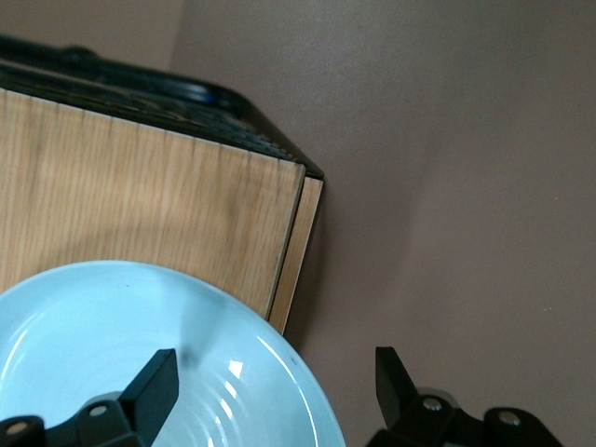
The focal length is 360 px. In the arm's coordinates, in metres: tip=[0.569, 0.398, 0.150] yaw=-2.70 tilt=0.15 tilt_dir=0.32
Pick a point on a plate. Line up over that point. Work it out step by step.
Plate: pixel (111, 317)
Going straight down, the gripper lands at: (276, 356)
Gap right in the image ≈ -0.068 m
Gap up in the image ≈ 0.022 m
Image right, in the arm's axes = (cos(yaw), sin(yaw)) = (cos(-2.70), sin(-2.70)) = (-0.904, -0.427)
Image up, in the arm's axes = (-sin(yaw), cos(yaw)) = (0.427, -0.904)
Move = gap right × image right + gap up × image up = -0.068 × (-0.904, -0.427) + 0.022 × (0.427, -0.904) = (0.071, 0.009) m
Target = tip + move = (0.569, 0.398) + (0.071, 0.009) = (0.640, 0.407) m
Length of the move = √(0.071² + 0.009²) = 0.072 m
Lined up before moving (within 0.02 m)? 0.072 ≥ 0.02, so no
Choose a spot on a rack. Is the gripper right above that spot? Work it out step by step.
Rack: pixel (140, 185)
Going straight down, the gripper lands at: (276, 356)
Gap right in the image ≈ -0.057 m
Gap up in the image ≈ 0.078 m
Image right, in the arm's axes = (cos(yaw), sin(yaw)) = (cos(-2.70), sin(-2.70)) = (-0.904, -0.427)
Image up, in the arm's axes = (-sin(yaw), cos(yaw)) = (0.427, -0.904)
Move = gap right × image right + gap up × image up = -0.057 × (-0.904, -0.427) + 0.078 × (0.427, -0.904) = (0.085, -0.046) m
Target = tip + move = (0.569, 0.398) + (0.085, -0.046) = (0.654, 0.352) m
Length of the move = √(0.085² + (-0.046)²) = 0.097 m
Lined up (within 0.02 m)? 0.097 ≥ 0.02, so no
